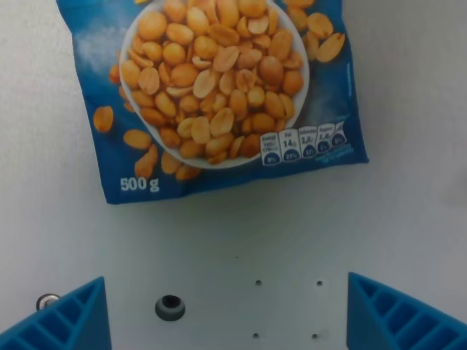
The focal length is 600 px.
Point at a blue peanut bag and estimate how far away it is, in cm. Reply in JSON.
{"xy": [212, 85], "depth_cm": 29.0}
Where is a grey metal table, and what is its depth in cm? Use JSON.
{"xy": [419, 216], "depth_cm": 34.4}
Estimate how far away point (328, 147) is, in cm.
30.6
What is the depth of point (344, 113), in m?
0.302
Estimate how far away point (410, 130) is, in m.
0.323
